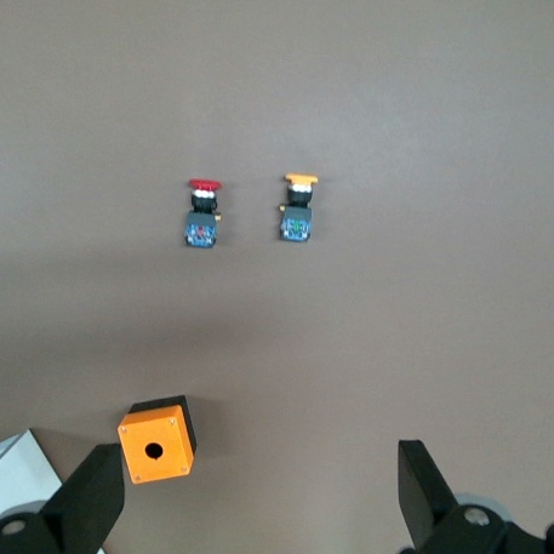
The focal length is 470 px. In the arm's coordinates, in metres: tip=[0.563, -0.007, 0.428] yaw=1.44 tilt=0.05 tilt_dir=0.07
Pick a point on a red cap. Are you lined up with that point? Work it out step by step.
Red cap: pixel (200, 183)
Spot straight below the gripper: (275, 269)
Offset right in the image: about -0.085 m
Offset up in the image: about 0.106 m
Image right, in the arm's axes = (cos(yaw), sin(yaw)) = (cos(1.44), sin(1.44)) = (0.130, 0.991)
Image up, in the arm's axes = (-sin(yaw), cos(yaw)) = (-0.991, 0.130)
Move = offset right * image right + offset up * image up = -0.085 * (0.130, 0.991) + 0.106 * (-0.991, 0.130) = (-0.116, -0.070) m
Goal = tip + move = (0.563, -0.007) + (-0.116, -0.070) = (0.447, -0.077) m
Length of the move = sqrt((-0.116)^2 + (-0.070)^2) = 0.135 m
Lined up (within 0.02 m)? 0.135 >= 0.02, so no
